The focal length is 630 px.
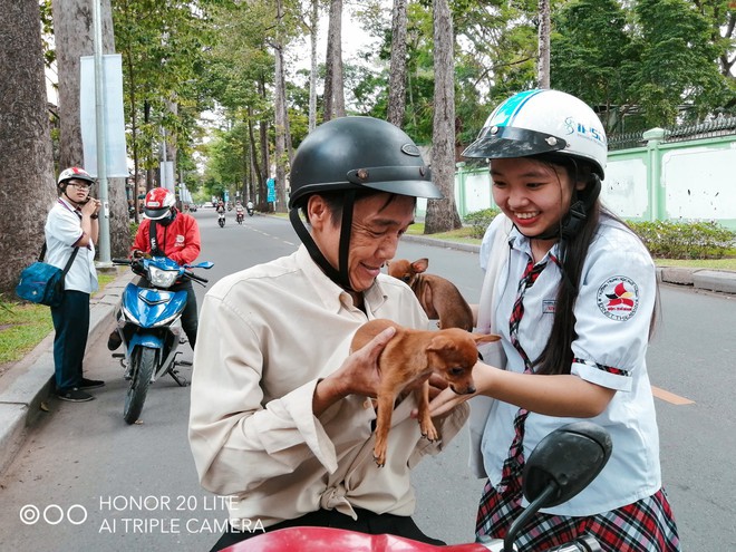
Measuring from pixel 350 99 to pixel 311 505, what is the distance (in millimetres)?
43564

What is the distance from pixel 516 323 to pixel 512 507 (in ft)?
1.77

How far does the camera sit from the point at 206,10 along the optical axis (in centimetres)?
1909

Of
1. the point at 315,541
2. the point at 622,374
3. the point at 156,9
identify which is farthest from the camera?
the point at 156,9

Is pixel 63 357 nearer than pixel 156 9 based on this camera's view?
Yes

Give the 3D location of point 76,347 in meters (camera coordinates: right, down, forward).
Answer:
(-2.42, 0.59, 5.26)

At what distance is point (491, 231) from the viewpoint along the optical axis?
2.16 m

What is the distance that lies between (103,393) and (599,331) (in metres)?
5.01

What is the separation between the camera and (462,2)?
68.6 feet

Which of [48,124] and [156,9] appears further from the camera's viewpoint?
[156,9]

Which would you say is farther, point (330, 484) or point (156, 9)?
point (156, 9)

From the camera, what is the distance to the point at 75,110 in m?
12.4

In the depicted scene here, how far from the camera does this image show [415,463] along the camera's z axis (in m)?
1.87

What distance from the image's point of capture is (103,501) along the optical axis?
3.51 m

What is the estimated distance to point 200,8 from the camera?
18.0m

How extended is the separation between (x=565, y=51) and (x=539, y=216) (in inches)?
1134

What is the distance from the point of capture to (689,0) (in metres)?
27.2

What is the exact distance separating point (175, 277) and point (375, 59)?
38.5 metres

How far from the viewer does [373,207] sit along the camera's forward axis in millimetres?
1663

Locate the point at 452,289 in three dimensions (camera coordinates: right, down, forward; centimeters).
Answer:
(31, 5, 236)

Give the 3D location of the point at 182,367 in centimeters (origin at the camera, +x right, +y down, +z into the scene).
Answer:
(-187, 92, 638)

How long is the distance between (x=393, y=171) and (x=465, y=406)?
0.70 m

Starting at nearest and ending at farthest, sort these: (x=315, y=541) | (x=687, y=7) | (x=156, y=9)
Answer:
(x=315, y=541)
(x=156, y=9)
(x=687, y=7)
